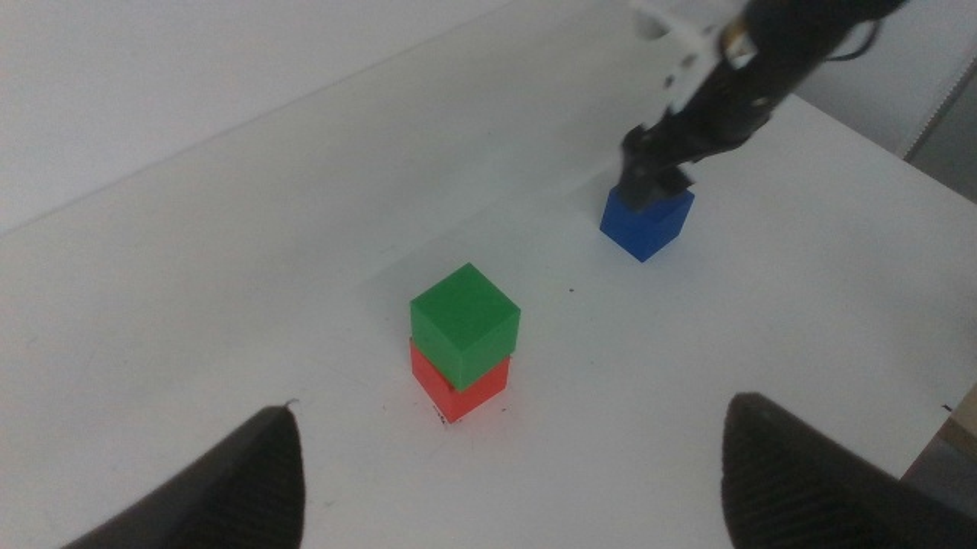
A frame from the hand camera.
What's the depth to the green cube seen at (x=464, y=314)?

~42.4 cm

Tell me the along-axis distance from the gripper's tips to the red cube seen at (x=469, y=391).

~30.6 cm

Checking alignment with the red cube seen at (x=469, y=391): does the arm go left or right?

Left

Need the left-right offset of the green cube seen at (x=464, y=314) wrt the fingertips.

Left: 1.8 cm

